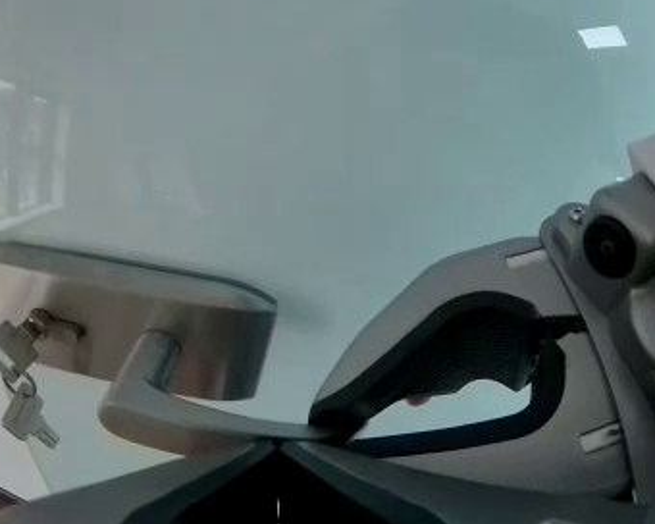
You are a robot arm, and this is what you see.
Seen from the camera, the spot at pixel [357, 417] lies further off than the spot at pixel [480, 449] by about 24 mm.
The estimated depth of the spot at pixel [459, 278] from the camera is 94 mm.
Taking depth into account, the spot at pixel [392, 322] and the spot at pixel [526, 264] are 47 mm apart.
